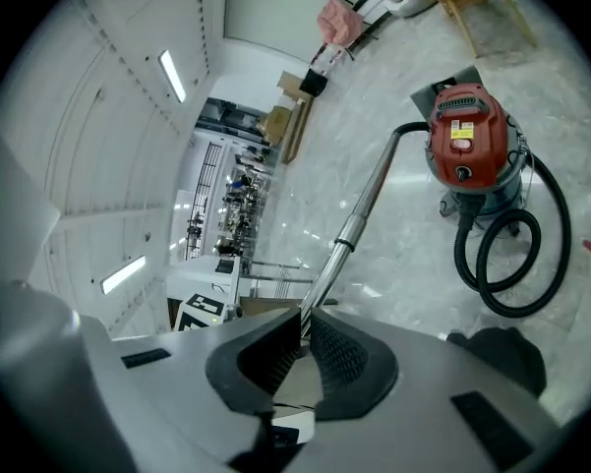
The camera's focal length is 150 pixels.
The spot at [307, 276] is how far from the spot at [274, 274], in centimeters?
About 129.4 cm, straight-line.
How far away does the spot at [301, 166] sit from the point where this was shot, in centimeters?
I'd say 265.9 cm.
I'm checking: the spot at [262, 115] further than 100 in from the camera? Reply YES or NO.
YES
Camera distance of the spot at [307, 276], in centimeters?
About 164.8 cm from the camera.
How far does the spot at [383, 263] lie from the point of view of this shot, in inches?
About 31.8 in.
